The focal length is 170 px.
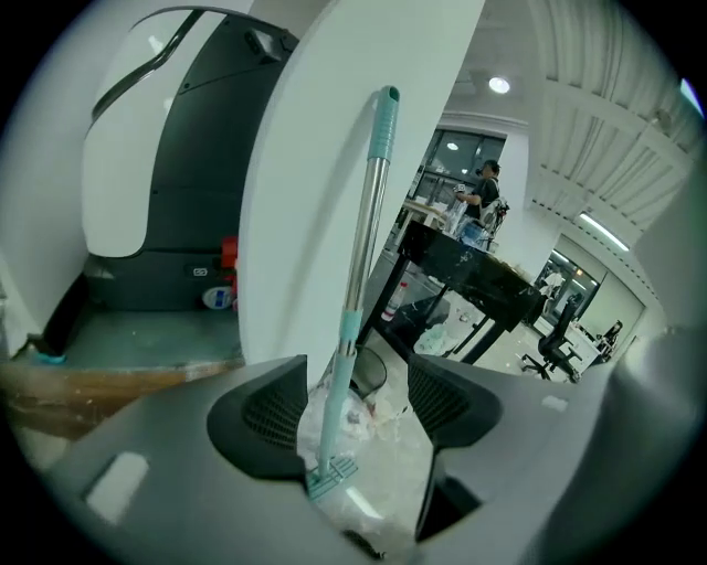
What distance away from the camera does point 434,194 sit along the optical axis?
5.248 metres

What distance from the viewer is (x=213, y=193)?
1.185 feet

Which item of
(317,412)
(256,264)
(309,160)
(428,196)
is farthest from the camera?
(428,196)

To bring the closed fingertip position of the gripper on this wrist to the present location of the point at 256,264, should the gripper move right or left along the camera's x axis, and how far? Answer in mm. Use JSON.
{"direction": "left", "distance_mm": 109}

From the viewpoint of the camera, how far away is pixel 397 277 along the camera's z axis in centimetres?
71.2

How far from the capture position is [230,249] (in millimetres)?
468

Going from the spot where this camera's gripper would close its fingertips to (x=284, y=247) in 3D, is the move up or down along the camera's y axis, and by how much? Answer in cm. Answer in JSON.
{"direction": "up", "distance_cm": 8.4}

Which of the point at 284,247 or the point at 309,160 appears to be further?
the point at 284,247

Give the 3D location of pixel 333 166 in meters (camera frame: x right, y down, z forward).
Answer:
(-0.021, -0.107, 0.141)

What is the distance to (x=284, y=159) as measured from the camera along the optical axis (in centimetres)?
11.5

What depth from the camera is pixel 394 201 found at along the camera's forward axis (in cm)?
23.3

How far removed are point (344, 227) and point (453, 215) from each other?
1.852 ft

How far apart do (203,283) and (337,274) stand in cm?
53.4

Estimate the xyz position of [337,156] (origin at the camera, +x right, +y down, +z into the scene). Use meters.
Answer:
(-0.017, -0.116, 0.137)

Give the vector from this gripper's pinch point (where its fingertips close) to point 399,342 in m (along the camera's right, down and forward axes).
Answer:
(0.195, 0.248, 0.613)

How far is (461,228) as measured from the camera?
56.1cm

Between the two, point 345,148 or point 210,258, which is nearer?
point 345,148

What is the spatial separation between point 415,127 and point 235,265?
2.013 feet

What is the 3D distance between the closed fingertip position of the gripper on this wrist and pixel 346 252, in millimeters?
143

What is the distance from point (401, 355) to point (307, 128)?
0.789m

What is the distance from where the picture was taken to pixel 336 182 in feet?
0.506

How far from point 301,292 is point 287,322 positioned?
57 millimetres

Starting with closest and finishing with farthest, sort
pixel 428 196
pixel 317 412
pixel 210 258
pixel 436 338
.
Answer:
pixel 317 412 < pixel 210 258 < pixel 436 338 < pixel 428 196

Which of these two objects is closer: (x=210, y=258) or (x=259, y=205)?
(x=259, y=205)

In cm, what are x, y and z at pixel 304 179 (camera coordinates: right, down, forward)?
(-4.6, -8.9, 13.5)

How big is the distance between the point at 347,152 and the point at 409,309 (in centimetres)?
99.1

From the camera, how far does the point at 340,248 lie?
21.3 centimetres
